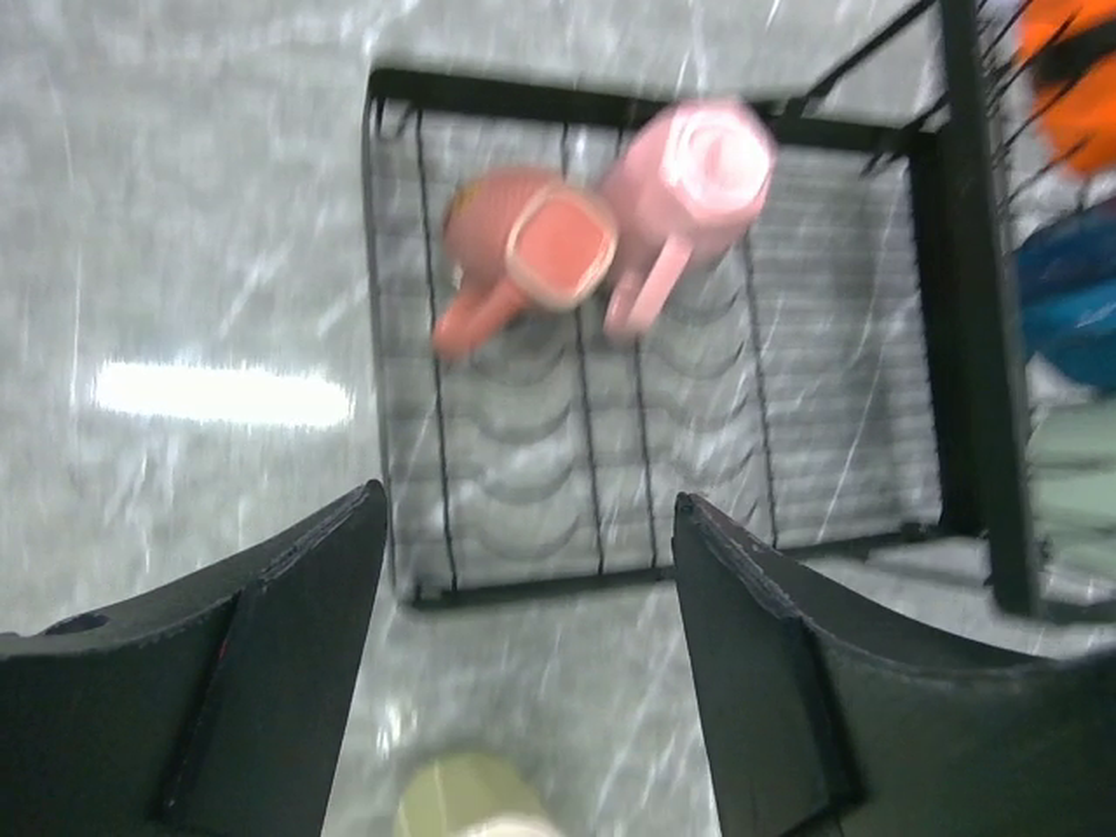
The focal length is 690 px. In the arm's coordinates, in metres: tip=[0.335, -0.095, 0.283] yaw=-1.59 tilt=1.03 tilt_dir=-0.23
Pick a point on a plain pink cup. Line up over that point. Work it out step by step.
Plain pink cup: at (687, 187)
Going straight down, the gripper lands at: (395, 497)
Gap right in the image ≈ 0.117 m
Gap up in the image ≈ 0.149 m
Image right, in the arm's axes = (cos(yaw), sin(yaw)) = (cos(-1.59), sin(-1.59)) = (-0.019, -1.000)
Image up, in the arm's axes = (-sin(yaw), cos(yaw)) = (1.000, -0.019)
Move = gap right * image right + gap up * image up = 0.117 * (-0.019, -1.000) + 0.149 * (1.000, -0.019) = (0.147, -0.120) m
New position = tip + move = (0.335, -0.095) + (0.147, -0.120) = (0.482, -0.215) m
Distance to move = sqrt(0.147^2 + (-0.120)^2) = 0.190 m
Lined up before moving (within 0.02 m)? 0.190 >= 0.02, so no
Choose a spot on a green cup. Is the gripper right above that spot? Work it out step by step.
Green cup: at (466, 794)
Going straight down, the gripper lands at: (395, 497)
Gap right in the image ≈ 0.032 m
Gap up in the image ≈ -0.142 m
Image right, in the arm's axes = (cos(yaw), sin(yaw)) = (cos(-1.59), sin(-1.59)) = (-0.019, -1.000)
Image up, in the arm's axes = (-sin(yaw), cos(yaw)) = (1.000, -0.019)
Move = gap right * image right + gap up * image up = 0.032 * (-0.019, -1.000) + (-0.142) * (1.000, -0.019) = (-0.143, -0.029) m
New position = tip + move = (0.335, -0.095) + (-0.143, -0.029) = (0.192, -0.124) m
Distance to move = sqrt((-0.143)^2 + (-0.029)^2) = 0.146 m
Lined up (within 0.02 m)? 0.146 >= 0.02, so no
